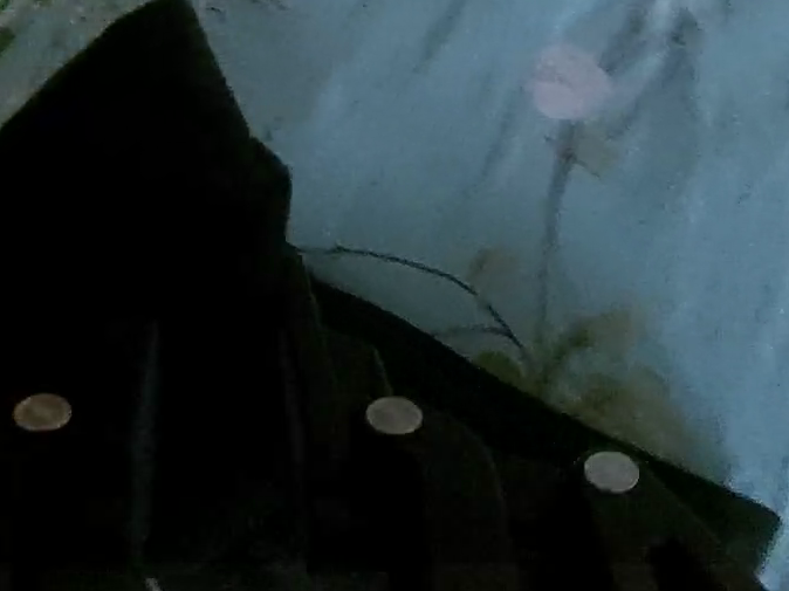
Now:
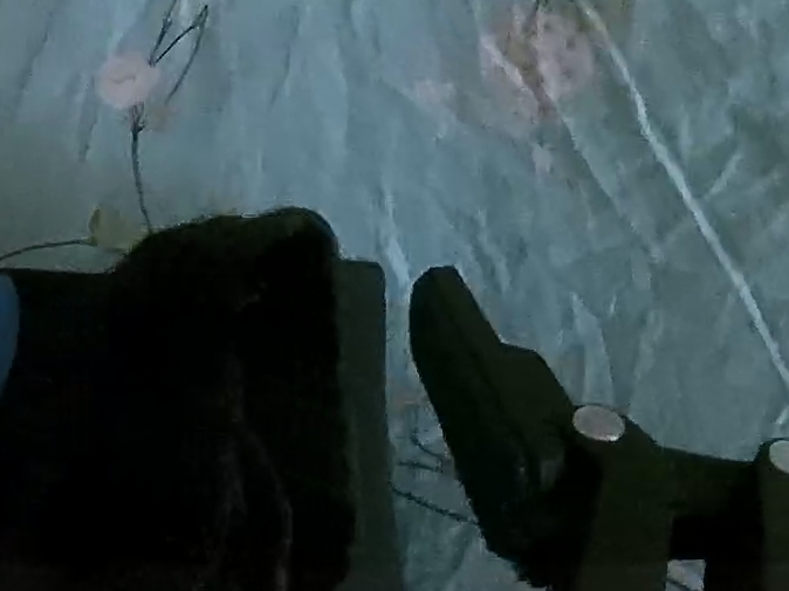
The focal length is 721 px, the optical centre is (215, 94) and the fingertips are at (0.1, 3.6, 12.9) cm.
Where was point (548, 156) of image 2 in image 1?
out of view
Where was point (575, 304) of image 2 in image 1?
out of view
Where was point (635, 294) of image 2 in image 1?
out of view
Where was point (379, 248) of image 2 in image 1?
[786, 465]
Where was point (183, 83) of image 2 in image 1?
[637, 119]
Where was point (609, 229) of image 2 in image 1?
out of view
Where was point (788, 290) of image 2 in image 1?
out of view
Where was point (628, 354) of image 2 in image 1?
out of view
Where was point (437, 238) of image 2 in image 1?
out of view
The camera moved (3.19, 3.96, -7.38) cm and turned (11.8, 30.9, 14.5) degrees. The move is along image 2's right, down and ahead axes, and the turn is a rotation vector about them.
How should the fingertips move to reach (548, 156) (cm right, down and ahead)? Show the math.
Same point in image 1: out of view, so can't triangulate
Estimated depth ≈ 22.6 cm
Right of the camera ≈ 11.3 cm
Down from the camera ≈ 2.1 cm
From the fingertips = (right, down, depth) - fingertips = (11.3, 2.1, 22.6) - (0.1, 3.6, 12.9) = (11.2, -1.5, 9.7) cm
Is that point where the fingertips would close? no
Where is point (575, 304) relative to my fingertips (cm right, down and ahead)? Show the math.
Same point in image 1: out of view, so can't triangulate
Estimated depth ≈ 19.5 cm
Right of the camera ≈ 11.1 cm
Down from the camera ≈ 6.5 cm
From the fingertips = (right, down, depth) - fingertips = (11.1, 6.5, 19.5) - (0.1, 3.6, 12.9) = (11.0, 2.9, 6.6) cm
Is that point where the fingertips would close? no
